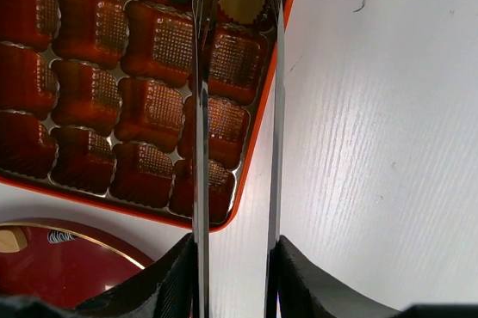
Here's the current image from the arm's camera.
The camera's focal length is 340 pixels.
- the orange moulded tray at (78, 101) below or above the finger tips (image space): Above.
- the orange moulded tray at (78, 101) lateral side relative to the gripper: Left.
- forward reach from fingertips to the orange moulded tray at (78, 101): 119 millimeters.
